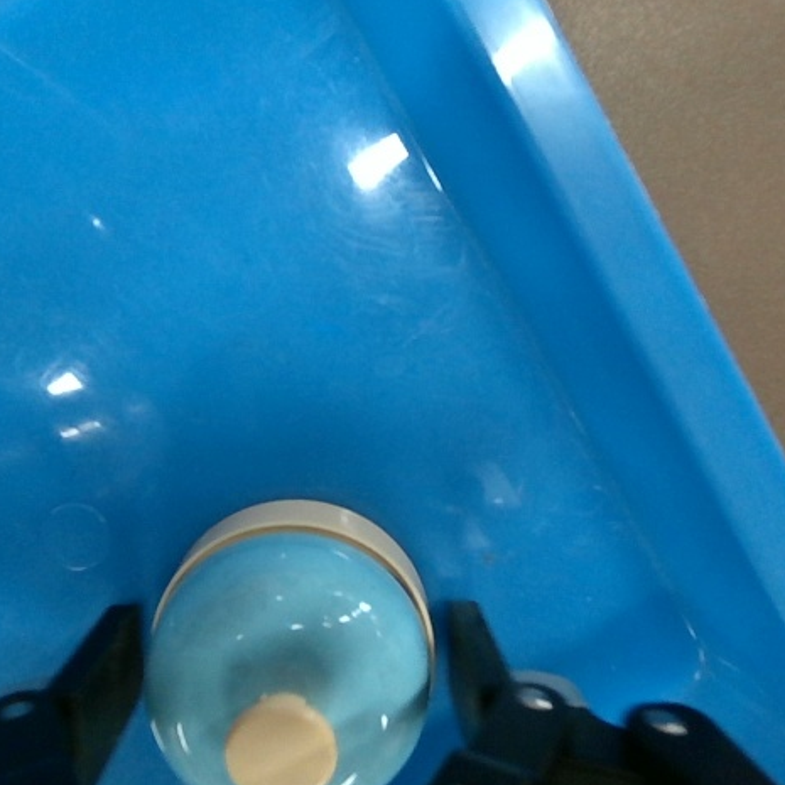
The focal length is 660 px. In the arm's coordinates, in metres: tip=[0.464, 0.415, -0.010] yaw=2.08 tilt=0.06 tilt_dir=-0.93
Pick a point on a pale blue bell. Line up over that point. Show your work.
Pale blue bell: at (289, 655)
Going straight down, the gripper lands at: (293, 625)
Gap right in the picture ≈ 0.005 m
Gap up in the picture ≈ 0.015 m, after correcting for the viewing angle (in raw pixels, the point is below the landing spot)
Picture right, in the arm's axes = (cos(yaw), sin(yaw)) = (cos(2.08), sin(2.08)) = (-0.487, 0.873)
Picture up, in the arm's axes = (-sin(yaw), cos(yaw)) = (-0.873, -0.487)
Move = gap right × picture right + gap up × picture up = 0.005 × (-0.487, 0.873) + 0.015 × (-0.873, -0.487) = (-0.016, -0.003) m
Target = tip + move = (0.464, 0.415) + (-0.016, -0.003) = (0.448, 0.412) m
Distance to move = √((-0.016)² + (-0.003)²) = 0.016 m
Lined up before moving (within 0.02 m)? 0.016 < 0.02, so yes
